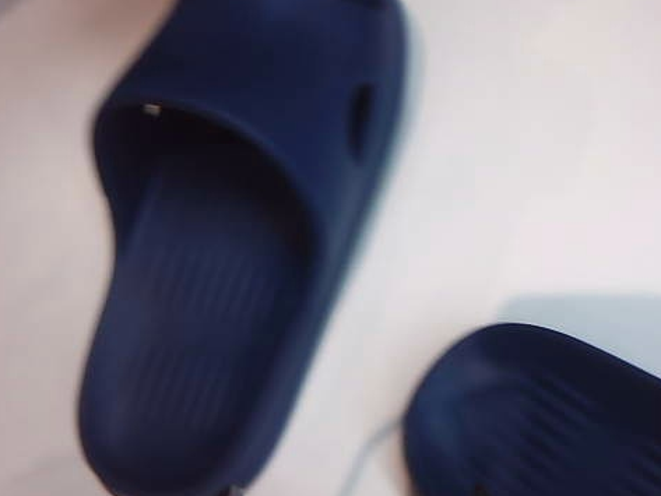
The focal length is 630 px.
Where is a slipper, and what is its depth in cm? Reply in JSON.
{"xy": [250, 182], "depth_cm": 30.8}
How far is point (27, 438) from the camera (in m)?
0.309
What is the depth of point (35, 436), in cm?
30.8
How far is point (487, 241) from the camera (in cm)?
29.0
